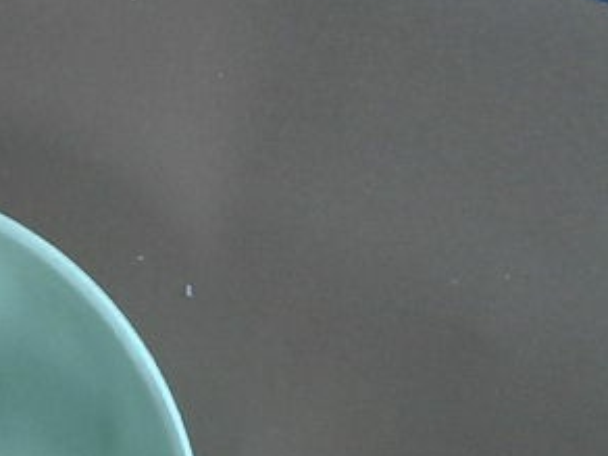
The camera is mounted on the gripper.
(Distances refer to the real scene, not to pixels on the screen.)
Prompt: Now find how far the point at 534,67 is from the point at 44,357.
Response: That's roughly 130 mm.

Prompt: Estimate depth: the point at 44,357.
Response: I'd estimate 208 mm.

Prompt: Say how far the point at 477,429 is from the point at 486,125.
Response: Straight line: 69 mm.

Prompt: Kindly provide the distance between the point at 30,325 and the point at 9,198.
Response: Estimated: 35 mm.

Prompt: Give me the range from the camera to the point at 486,125.
Response: Its depth is about 227 mm.

Prompt: For this image, determine the depth of the point at 359,327.
Response: Depth: 220 mm.

